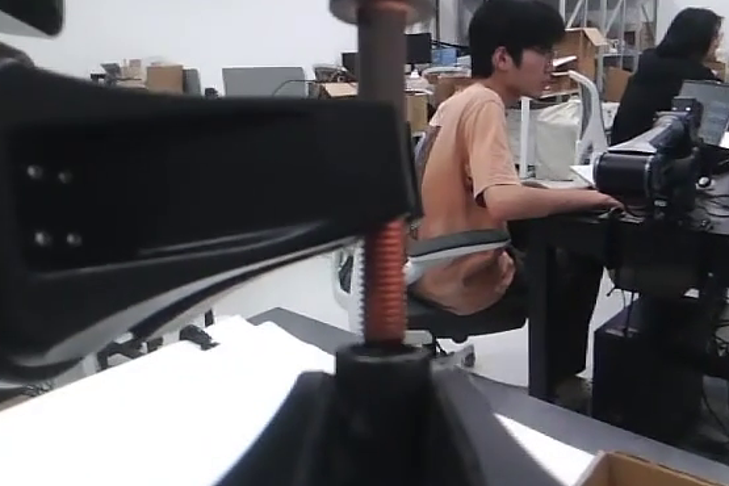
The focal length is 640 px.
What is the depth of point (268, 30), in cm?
435.7
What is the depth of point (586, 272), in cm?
170.7
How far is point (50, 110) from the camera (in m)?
0.117
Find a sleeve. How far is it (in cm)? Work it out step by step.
Location: (491, 168)
Edges: (468, 153), (509, 144)
Size in the image = √((509 - 468)² + (153 - 144)²) = 42 px
True size ≈ 9.4 cm
Depth = focal length × true size / size in the image = 640 × 9.4 / 42 = 143.2 cm
